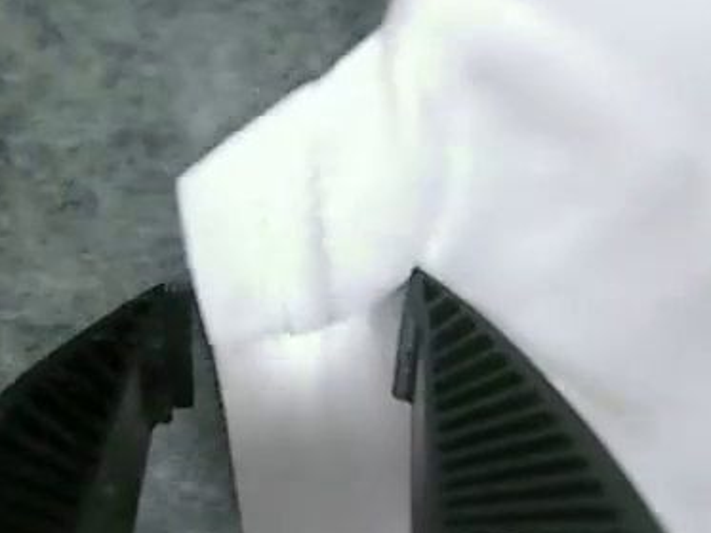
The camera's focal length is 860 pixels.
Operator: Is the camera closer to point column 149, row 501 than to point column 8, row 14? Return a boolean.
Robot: false
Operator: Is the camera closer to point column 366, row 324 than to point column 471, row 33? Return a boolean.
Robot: false
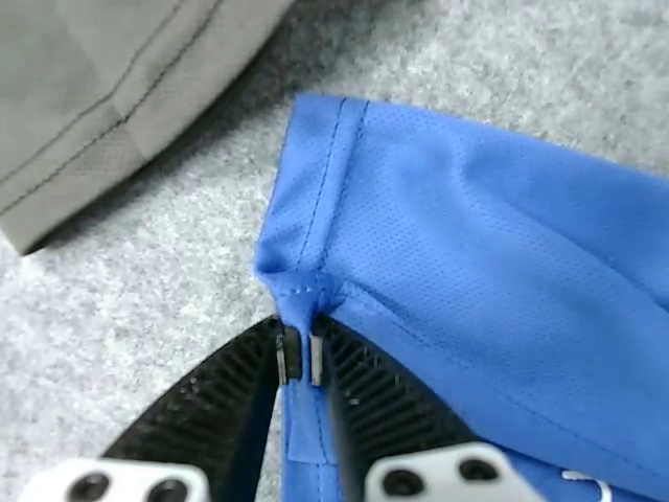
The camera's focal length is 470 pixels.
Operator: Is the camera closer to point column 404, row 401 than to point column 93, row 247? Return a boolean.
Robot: true
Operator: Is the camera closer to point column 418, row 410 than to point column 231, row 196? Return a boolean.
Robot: true
